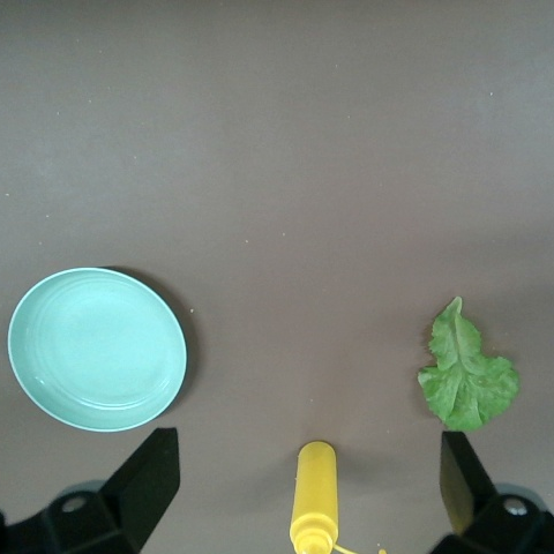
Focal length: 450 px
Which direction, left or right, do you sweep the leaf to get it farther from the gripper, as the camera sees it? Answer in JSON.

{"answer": "right"}

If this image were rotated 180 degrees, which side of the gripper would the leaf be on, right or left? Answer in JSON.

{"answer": "left"}

